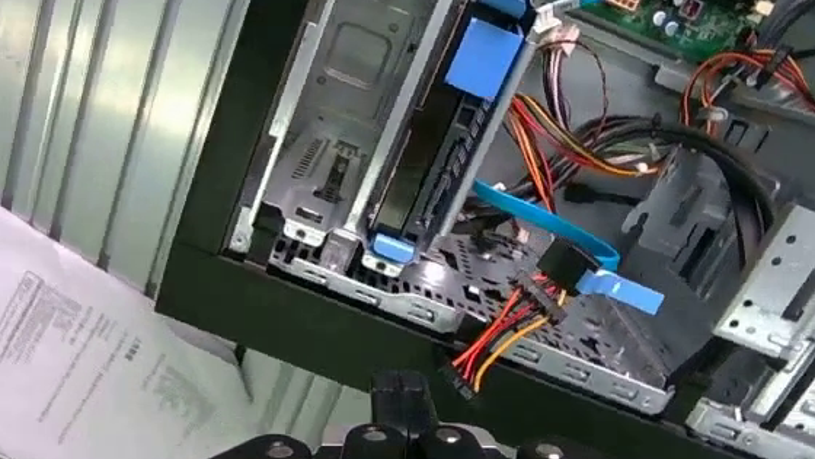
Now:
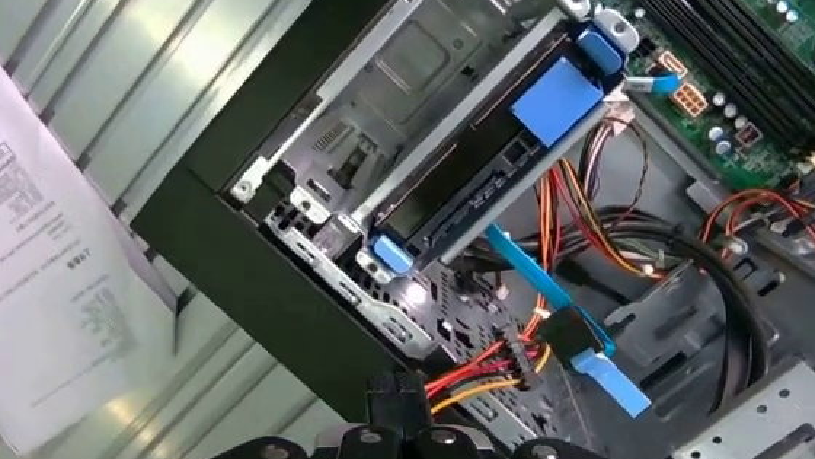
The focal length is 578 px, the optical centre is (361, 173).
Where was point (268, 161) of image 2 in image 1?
[251, 208]
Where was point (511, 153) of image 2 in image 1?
[463, 118]
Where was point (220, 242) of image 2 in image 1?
[238, 295]
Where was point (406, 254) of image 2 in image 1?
[406, 242]
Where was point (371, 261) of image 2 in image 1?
[377, 260]
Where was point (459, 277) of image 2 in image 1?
[474, 239]
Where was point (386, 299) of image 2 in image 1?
[406, 288]
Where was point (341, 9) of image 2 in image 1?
[260, 54]
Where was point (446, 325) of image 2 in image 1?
[472, 289]
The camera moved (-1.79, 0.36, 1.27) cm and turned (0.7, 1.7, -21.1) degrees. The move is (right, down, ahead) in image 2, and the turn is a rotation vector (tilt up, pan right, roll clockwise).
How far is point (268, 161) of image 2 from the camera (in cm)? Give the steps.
Match in image 1: (251, 208)
Lens distortion: small
Corrected for the turn = (251, 208) rotated by (-0.7, -1.7, 21.1) degrees = (227, 170)
Disparity in x = 227 - 268 = -41 px
Pixels from centre = 227 - 361 = -134 px
Depth = (focal length × move right - pixels from centre × move ahead) / disparity = (578 × (-1.79) - (-134) × 1.27) / (-41) = (-1034.62 - (-170.18)) / (-41) = -864.44 / (-41) = 21.1 cm
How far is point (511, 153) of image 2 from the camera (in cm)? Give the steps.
Match in image 1: (463, 118)
Lens distortion: small
Corrected for the turn = (463, 118) rotated by (-0.7, -1.7, 21.1) degrees = (457, 162)
Disparity in x = 457 - 511 = -54 px
Pixels from centre = 457 - 361 = 96 px
Depth = (focal length × move right - pixels from centre × move ahead) / disparity = (578 × (-1.79) - 96 × 1.27) / (-54) = (-1034.62 - 121.92) / (-54) = -1156.54 / (-54) = 21.4 cm
